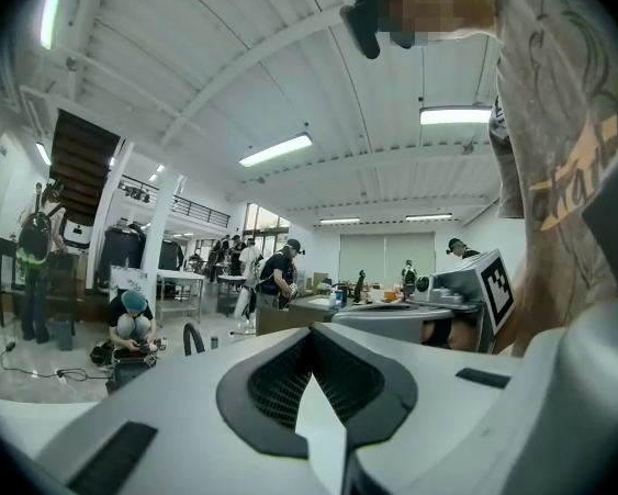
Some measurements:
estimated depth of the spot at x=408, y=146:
1.84 m
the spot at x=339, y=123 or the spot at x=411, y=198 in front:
the spot at x=339, y=123
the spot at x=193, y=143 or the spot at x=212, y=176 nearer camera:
the spot at x=193, y=143
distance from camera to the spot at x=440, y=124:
1.35 m
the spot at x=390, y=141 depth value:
1.82 m
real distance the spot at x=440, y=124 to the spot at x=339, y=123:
1.25 m
